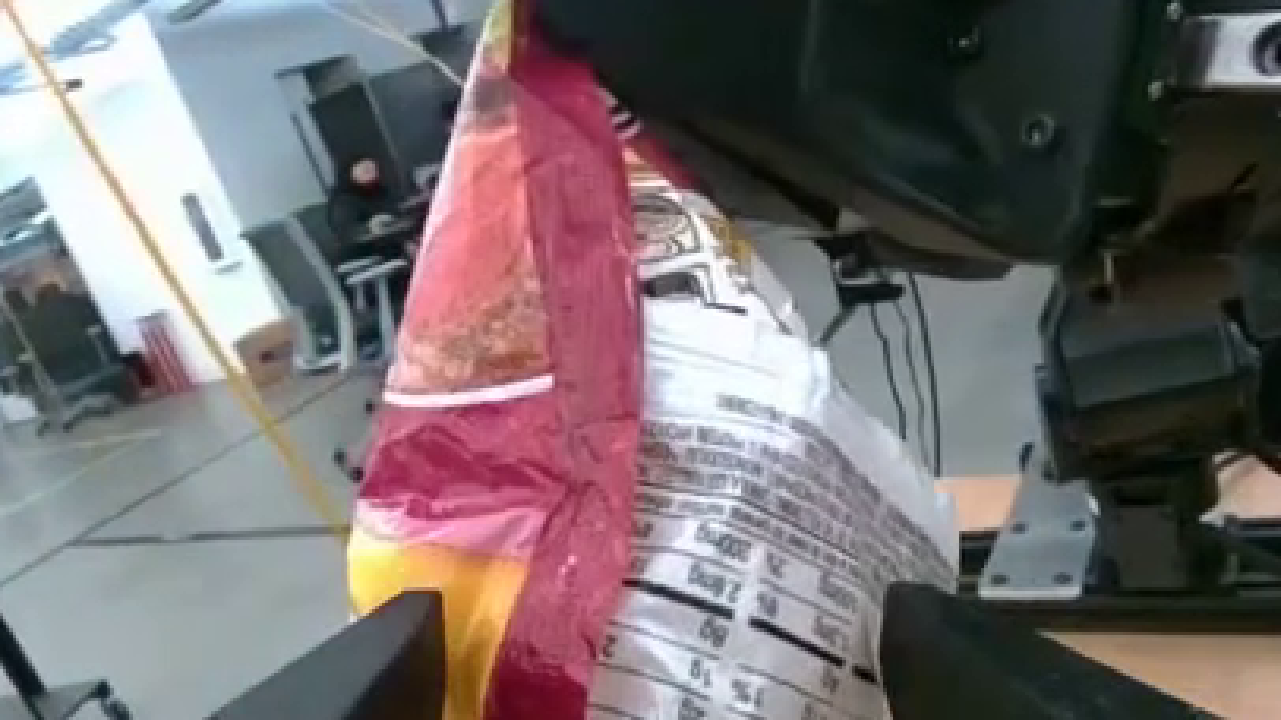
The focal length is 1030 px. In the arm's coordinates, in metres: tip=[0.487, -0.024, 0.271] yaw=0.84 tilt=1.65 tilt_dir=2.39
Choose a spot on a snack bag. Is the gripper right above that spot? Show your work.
Snack bag: at (619, 557)
Where the gripper would land: (658, 617)
Gap right in the image ≈ -0.002 m
Gap up in the image ≈ -0.004 m
Image right, in the arm's axes = (cos(yaw), sin(yaw)) = (cos(0.84), sin(0.84)) = (0.667, 0.745)
Image up, in the arm's axes = (-sin(yaw), cos(yaw)) = (-0.745, 0.667)
Move = gap right × image right + gap up × image up = -0.002 × (0.667, 0.745) + (-0.004) × (-0.745, 0.667) = (0.002, -0.004) m
Goal = tip + move = (0.487, -0.024) + (0.002, -0.004) = (0.489, -0.028) m
Distance to move = √(0.002² + (-0.004)²) = 0.004 m
Lined up (within 0.02 m)? 0.004 < 0.02, so yes
